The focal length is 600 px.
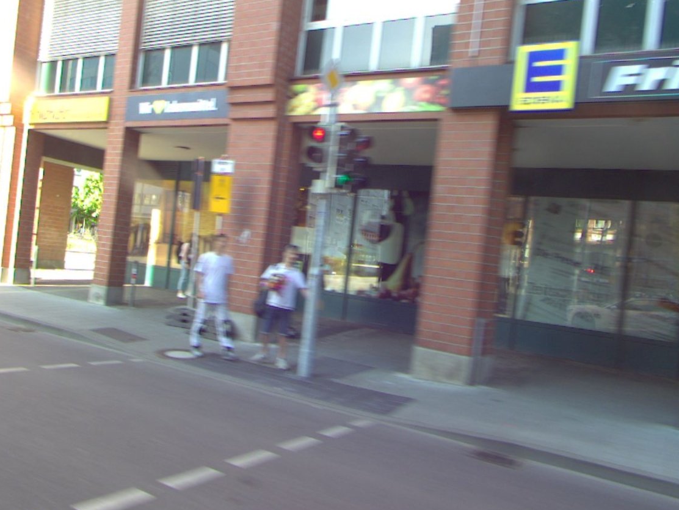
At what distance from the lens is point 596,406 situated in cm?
818

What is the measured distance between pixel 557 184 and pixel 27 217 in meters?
11.9

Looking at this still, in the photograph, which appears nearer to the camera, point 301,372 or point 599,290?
point 301,372

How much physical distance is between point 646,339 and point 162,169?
1262 cm

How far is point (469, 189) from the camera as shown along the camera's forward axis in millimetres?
8595

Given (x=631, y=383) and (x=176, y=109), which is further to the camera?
(x=176, y=109)

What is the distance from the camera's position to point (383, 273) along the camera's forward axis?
13.7 metres

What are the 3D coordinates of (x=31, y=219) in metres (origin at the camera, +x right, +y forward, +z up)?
(-7.54, 14.12, 0.83)

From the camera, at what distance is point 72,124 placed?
42.9ft

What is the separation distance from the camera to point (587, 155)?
10.5 metres

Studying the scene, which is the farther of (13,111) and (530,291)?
(13,111)

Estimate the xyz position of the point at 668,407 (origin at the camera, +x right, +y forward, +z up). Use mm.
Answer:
(4452, 8636, -2001)

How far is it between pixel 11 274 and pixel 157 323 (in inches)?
211

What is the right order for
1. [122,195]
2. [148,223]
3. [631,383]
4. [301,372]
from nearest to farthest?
[301,372] < [631,383] < [122,195] < [148,223]

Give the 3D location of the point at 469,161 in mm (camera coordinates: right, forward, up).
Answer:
(1795, 8640, 1248)

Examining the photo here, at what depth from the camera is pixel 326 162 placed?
798 centimetres

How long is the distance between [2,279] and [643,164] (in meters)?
13.7

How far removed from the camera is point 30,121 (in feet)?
44.8

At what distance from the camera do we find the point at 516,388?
874cm

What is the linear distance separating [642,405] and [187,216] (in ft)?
38.9

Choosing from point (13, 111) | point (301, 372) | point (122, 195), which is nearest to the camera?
point (301, 372)

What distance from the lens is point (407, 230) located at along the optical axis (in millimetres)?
13461

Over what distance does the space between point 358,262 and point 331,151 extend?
5.87m
